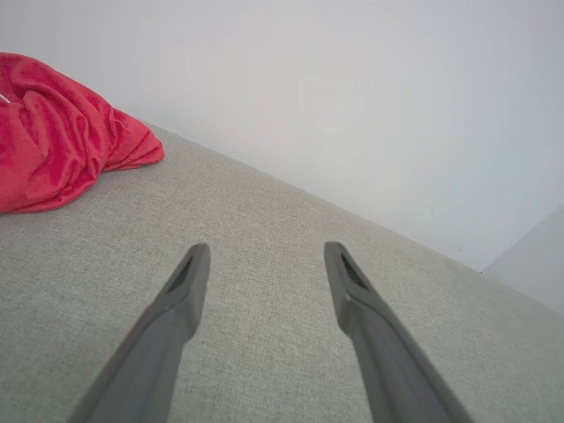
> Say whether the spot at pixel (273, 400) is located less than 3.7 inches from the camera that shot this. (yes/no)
No
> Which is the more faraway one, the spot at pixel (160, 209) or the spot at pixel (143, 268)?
The spot at pixel (160, 209)
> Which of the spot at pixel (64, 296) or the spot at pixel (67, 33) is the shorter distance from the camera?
The spot at pixel (64, 296)
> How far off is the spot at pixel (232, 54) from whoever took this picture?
Approximately 19.0 inches
